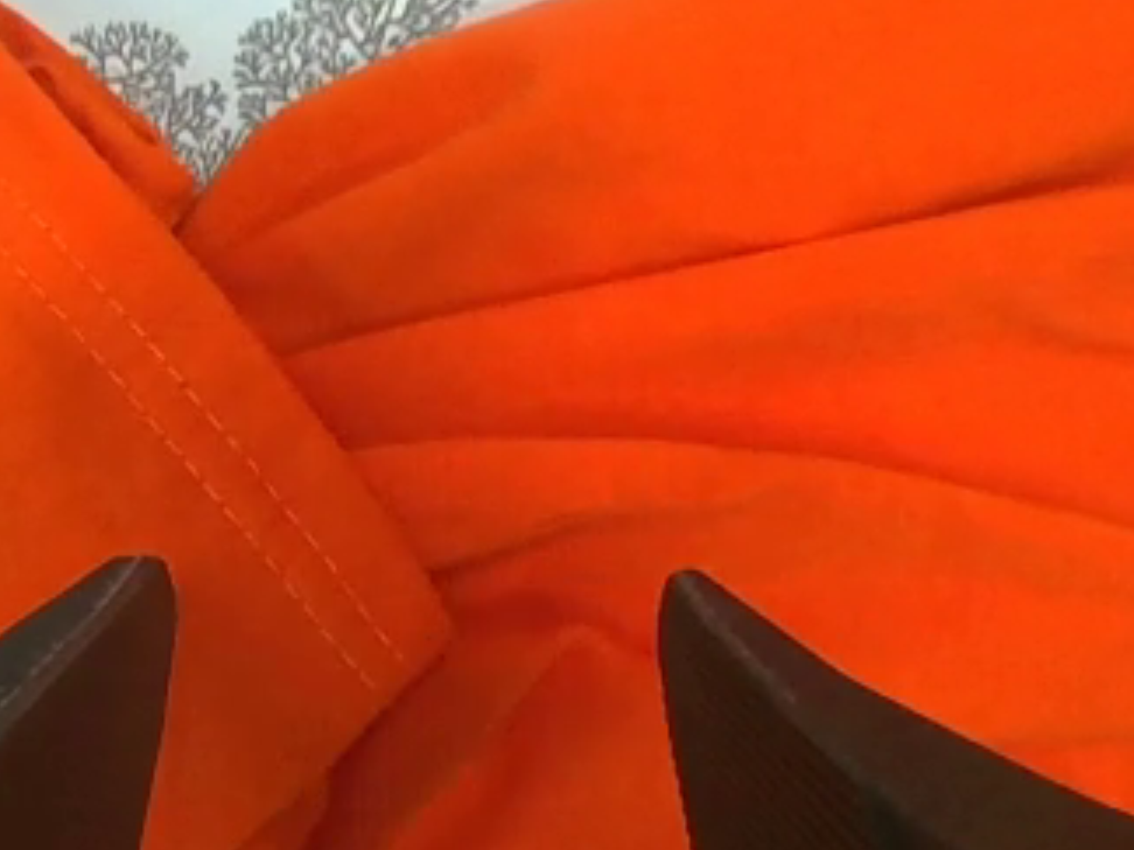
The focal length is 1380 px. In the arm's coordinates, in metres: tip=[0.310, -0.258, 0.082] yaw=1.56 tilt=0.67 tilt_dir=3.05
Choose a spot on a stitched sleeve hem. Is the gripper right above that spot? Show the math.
Stitched sleeve hem: pixel (166, 397)
Spot straight below the gripper: (394, 537)
Error right in the image ≈ -0.027 m
Error up in the image ≈ 0.018 m
Image right, in the arm's axes = (cos(yaw), sin(yaw)) = (cos(1.56), sin(1.56)) = (0.011, 1.000)
Image up, in the arm's axes = (-sin(yaw), cos(yaw)) = (-1.000, 0.011)
Move = error right × image right + error up × image up = -0.027 × (0.011, 1.000) + 0.018 × (-1.000, 0.011) = (-0.018, -0.027) m
Target = tip + move = (0.310, -0.258) + (-0.018, -0.027) = (0.292, -0.285) m
Distance to move = √((-0.018)² + (-0.027)²) = 0.032 m
Lined up (within 0.02 m)? 0.032 ≥ 0.02, so no
